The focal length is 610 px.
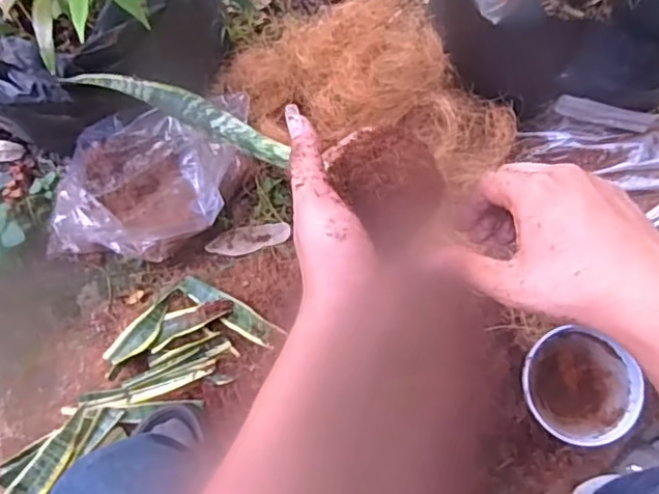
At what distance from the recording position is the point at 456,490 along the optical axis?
783mm

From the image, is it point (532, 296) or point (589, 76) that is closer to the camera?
point (532, 296)

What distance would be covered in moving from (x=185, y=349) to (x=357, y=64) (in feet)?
1.435

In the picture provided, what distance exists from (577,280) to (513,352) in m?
0.494

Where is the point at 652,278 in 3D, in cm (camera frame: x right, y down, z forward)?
(16.4, 1.6, 30.9)

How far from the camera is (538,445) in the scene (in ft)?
2.610

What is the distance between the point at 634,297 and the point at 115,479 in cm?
29.7

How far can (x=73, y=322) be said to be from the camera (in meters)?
0.846

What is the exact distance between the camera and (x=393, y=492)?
2.533 ft

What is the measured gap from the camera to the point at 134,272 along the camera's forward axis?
2.830 feet

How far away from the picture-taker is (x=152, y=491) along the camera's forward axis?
34.0 centimetres

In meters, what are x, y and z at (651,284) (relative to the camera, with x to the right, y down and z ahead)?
(0.162, 0.019, 0.307)

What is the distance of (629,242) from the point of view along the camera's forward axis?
321 millimetres

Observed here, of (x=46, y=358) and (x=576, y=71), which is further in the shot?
(x=46, y=358)

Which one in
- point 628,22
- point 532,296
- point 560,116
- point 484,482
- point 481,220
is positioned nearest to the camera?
point 532,296

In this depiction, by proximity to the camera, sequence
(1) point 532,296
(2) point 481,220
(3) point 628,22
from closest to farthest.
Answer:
(1) point 532,296, (2) point 481,220, (3) point 628,22

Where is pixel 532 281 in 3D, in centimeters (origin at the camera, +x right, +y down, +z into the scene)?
(11.1, 1.9, 33.3)

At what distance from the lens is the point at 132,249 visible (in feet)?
2.641

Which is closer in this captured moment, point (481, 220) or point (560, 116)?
point (481, 220)

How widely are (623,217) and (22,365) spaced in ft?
2.602

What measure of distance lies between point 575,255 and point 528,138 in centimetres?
46.2

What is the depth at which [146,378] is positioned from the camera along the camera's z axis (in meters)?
0.816

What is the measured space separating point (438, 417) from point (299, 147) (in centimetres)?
53.6
